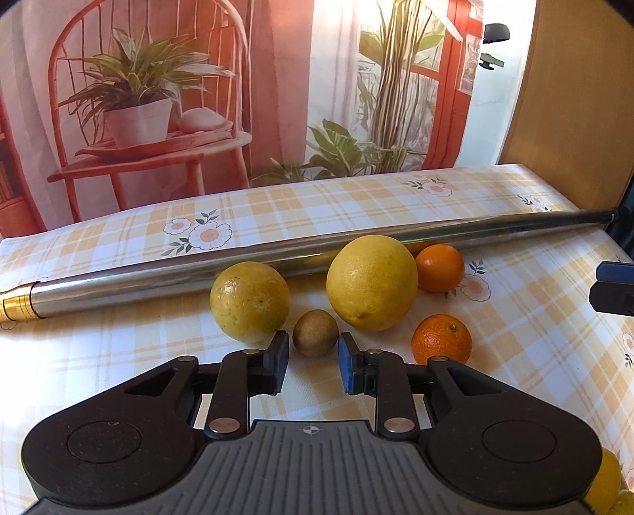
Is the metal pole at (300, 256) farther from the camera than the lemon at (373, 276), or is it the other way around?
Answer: The metal pole.
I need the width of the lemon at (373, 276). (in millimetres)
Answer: 56 millimetres.
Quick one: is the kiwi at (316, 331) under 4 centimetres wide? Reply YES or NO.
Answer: YES.
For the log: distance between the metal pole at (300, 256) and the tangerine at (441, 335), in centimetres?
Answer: 10.2 centimetres.
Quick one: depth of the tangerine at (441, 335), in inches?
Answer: 5.9 inches.
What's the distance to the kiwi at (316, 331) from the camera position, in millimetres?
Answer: 155 millimetres.
